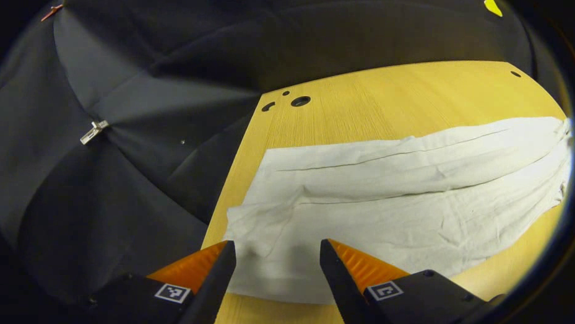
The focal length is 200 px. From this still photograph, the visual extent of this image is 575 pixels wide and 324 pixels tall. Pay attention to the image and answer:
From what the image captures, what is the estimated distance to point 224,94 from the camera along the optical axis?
0.606 m

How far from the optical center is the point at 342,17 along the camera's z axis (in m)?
0.356

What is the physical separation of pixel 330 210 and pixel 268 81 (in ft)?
1.685

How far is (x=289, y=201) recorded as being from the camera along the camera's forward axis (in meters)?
0.276

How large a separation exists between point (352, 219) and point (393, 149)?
147 mm

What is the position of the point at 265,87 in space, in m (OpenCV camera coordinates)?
(-0.072, -0.280, 0.612)

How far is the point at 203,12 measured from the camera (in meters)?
0.315

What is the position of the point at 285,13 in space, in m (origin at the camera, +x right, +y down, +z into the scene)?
(0.003, -0.410, 0.354)

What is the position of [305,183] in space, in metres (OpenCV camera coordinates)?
(0.027, 0.036, 0.295)

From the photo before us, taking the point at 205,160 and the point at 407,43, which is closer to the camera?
the point at 407,43

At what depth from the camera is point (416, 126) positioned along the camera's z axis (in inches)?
12.09

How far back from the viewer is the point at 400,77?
0.469 metres

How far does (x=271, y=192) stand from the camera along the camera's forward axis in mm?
301

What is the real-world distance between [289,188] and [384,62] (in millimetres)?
544

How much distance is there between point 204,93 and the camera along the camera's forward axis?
0.565 metres

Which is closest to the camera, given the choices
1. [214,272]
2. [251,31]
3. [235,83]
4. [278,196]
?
[214,272]

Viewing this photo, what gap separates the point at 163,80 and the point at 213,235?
1.698ft

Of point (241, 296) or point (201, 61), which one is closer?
point (241, 296)

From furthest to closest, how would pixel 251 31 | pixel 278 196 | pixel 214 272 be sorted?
1. pixel 251 31
2. pixel 278 196
3. pixel 214 272

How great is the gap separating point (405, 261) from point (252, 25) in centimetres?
59.8

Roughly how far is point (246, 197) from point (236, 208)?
1.14 inches

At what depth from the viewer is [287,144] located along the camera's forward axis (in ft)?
1.312

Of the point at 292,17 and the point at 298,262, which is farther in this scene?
the point at 292,17
